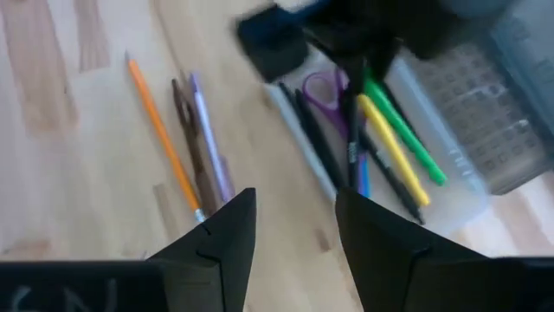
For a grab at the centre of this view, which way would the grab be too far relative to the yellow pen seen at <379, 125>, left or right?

left

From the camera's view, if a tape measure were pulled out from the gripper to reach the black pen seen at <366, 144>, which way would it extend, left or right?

right

